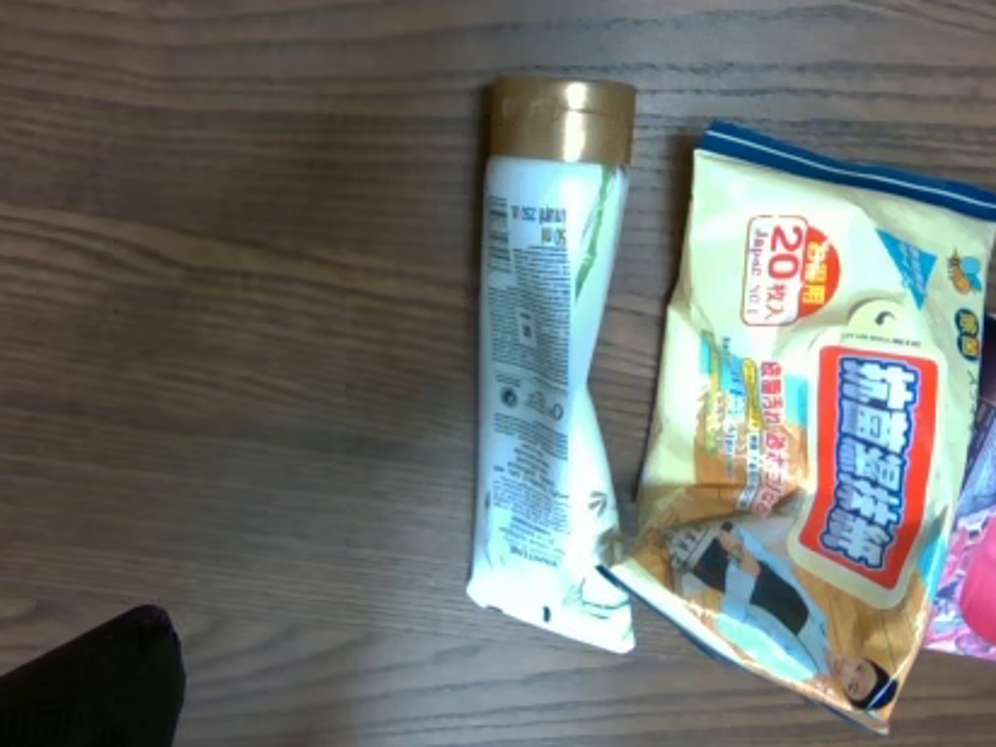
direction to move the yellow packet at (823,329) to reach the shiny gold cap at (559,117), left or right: left
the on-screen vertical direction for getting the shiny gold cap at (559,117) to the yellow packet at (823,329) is down
